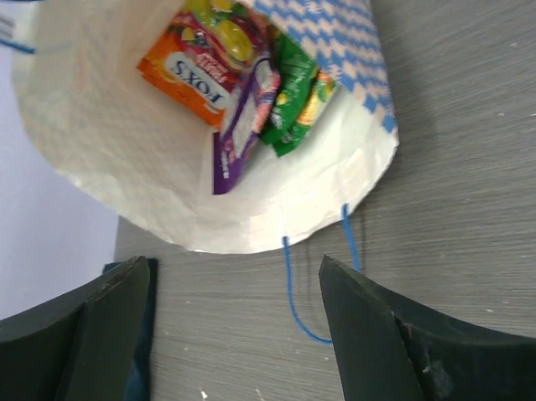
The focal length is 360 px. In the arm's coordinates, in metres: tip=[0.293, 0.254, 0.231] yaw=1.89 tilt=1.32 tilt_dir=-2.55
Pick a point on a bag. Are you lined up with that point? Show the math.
Bag: pixel (134, 174)
Spot straight below the gripper: (431, 302)
Offset right in the image ≈ -0.210 m
Offset up in the image ≈ 0.137 m
Image right, in the arm's axes = (cos(yaw), sin(yaw)) = (cos(1.89), sin(1.89)) = (-0.314, 0.949)
Image up, in the arm's axes = (-sin(yaw), cos(yaw)) = (-0.949, -0.314)
Move = offset right × image right + offset up × image up = -0.210 × (-0.314, 0.949) + 0.137 × (-0.949, -0.314) = (-0.064, -0.242) m
Target = tip + move = (0.293, 0.254) + (-0.064, -0.242) = (0.229, 0.012) m
Length of the move = √((-0.064)² + (-0.242)²) = 0.250 m
Lined up (within 0.02 m)? 0.250 ≥ 0.02, so no
